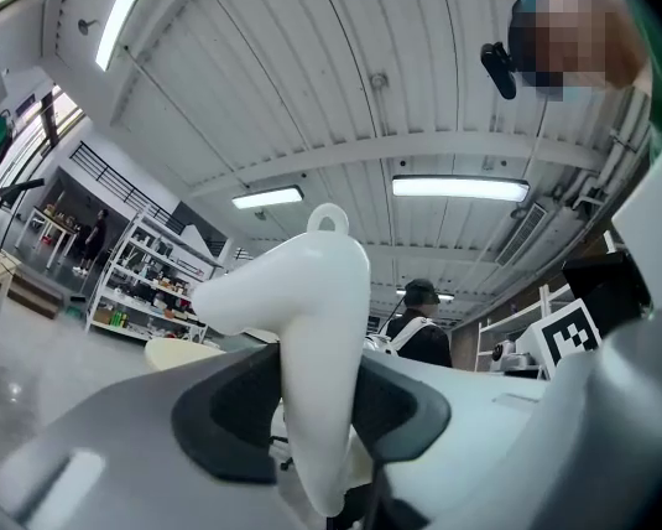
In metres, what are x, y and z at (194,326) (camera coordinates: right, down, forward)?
(-2.365, 1.128, 2.703)

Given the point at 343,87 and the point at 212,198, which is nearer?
the point at 343,87

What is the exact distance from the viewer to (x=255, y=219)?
3481 mm

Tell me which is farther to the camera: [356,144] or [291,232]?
[291,232]

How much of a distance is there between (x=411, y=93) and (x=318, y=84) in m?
0.74

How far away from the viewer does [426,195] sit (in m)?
1.55

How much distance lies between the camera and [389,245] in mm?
3167

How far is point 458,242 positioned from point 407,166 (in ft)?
5.25

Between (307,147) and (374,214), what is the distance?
50.74 inches

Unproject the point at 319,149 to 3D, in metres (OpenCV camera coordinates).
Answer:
(-0.091, -1.200, 1.732)

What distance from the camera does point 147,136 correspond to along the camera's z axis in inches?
65.17

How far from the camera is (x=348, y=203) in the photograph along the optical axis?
2.49 metres

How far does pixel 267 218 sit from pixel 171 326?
2826 mm

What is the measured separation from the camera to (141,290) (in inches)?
136.90

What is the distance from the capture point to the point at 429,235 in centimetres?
267.7

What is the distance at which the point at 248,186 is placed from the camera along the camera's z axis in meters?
2.53

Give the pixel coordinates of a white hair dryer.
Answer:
(306, 302)

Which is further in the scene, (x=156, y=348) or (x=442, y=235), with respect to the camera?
(x=442, y=235)
